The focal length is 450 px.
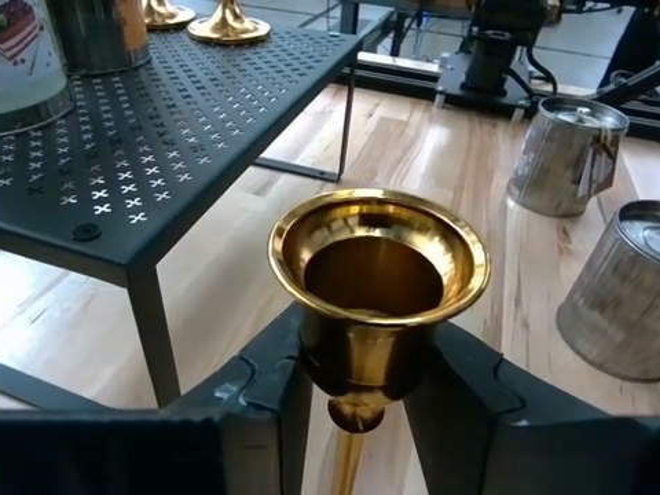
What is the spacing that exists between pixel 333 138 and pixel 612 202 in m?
0.306

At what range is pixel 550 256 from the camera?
1.263 ft

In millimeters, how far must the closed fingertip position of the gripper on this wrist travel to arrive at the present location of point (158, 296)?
90

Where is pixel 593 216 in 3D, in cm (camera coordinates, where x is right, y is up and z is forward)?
(25.7, 3.0, 44.2)

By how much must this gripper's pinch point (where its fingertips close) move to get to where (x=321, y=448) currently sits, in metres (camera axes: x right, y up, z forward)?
(-0.011, -0.089, 0.130)

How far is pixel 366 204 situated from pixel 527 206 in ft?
1.363

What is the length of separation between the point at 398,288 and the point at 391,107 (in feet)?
1.960

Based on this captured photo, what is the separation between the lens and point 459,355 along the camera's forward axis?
76 millimetres

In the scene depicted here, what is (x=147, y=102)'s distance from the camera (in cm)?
24.9

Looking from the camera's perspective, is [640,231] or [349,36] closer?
[640,231]

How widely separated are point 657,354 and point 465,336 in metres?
0.264

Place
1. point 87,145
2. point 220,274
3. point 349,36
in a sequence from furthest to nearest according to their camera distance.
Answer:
1. point 349,36
2. point 220,274
3. point 87,145

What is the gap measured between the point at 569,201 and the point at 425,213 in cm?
41.1

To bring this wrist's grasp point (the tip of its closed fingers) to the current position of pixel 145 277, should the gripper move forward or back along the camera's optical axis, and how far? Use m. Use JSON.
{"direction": "forward", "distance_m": 0.044}

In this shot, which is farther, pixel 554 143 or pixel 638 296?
pixel 554 143

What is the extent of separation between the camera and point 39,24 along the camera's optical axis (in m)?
0.199

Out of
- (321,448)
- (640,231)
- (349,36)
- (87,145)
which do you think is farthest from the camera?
(349,36)

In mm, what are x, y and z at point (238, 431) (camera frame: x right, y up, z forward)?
(-9, -18, 42)

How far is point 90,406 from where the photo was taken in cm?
24.4

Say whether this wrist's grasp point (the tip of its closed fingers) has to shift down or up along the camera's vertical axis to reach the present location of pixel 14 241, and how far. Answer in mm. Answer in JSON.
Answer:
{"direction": "up", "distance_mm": 22}

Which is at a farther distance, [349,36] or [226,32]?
[349,36]

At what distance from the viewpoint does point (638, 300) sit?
0.862 feet

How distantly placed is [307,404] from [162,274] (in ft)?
0.891

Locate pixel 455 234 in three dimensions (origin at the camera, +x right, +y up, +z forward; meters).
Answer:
(0.020, 0.002, 0.073)

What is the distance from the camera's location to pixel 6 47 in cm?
18.9

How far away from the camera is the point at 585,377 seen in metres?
0.289

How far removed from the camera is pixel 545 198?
433mm
